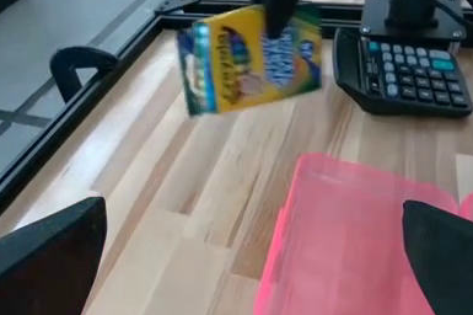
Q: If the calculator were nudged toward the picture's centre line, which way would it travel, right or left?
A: Left.
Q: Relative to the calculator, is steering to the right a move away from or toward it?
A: Toward.
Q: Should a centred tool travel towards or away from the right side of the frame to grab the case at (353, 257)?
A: Towards.
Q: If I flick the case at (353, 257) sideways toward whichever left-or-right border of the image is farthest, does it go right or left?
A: Left.
